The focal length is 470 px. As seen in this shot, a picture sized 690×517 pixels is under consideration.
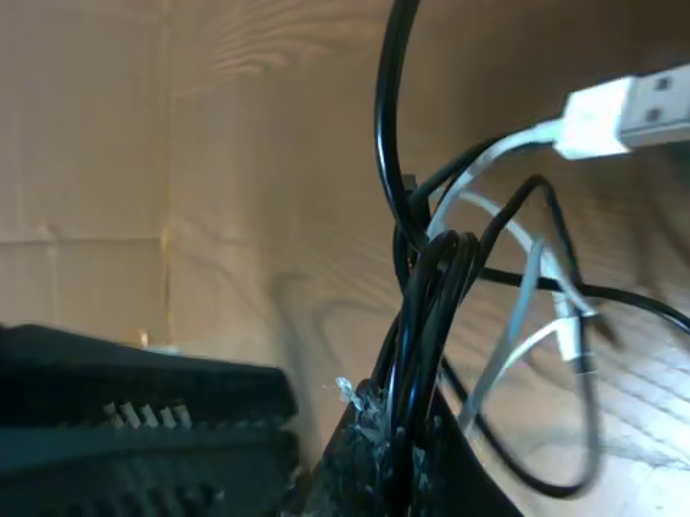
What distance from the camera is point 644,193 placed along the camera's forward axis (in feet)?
0.540

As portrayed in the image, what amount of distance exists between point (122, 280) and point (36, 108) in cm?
30.7

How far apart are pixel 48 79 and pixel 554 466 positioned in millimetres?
857

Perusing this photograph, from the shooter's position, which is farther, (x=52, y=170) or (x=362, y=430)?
(x=52, y=170)

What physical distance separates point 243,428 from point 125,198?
0.817 meters

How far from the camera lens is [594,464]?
0.613 ft

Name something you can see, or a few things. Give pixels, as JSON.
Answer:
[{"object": "white USB plug", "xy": [643, 108]}]

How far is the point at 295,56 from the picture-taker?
1.338 ft

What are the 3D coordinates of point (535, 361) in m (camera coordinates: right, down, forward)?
(0.089, 0.048, 0.210)

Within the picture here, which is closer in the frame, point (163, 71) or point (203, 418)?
point (203, 418)

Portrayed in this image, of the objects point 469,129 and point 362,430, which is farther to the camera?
point 469,129

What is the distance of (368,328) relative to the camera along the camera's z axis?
1.082 feet

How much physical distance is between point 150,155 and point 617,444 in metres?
0.844

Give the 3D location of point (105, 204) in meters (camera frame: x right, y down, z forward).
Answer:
(-0.406, -0.092, 0.833)

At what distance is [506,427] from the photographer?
0.744 ft

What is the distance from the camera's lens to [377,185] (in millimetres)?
313

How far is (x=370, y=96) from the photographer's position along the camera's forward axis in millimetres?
314

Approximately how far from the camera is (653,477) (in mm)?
166
